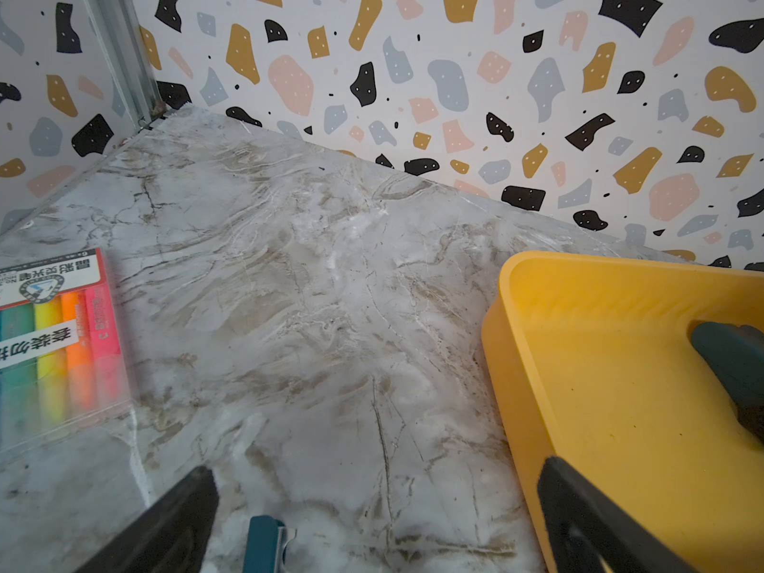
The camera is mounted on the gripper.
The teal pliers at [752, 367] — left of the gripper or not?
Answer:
no
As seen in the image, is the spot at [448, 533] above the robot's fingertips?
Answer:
no
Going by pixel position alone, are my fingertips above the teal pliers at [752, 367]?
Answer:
no
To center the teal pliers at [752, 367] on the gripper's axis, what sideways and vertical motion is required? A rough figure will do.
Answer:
right by 13 inches and down by 4 inches
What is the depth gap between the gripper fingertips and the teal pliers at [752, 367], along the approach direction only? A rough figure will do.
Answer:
6 inches
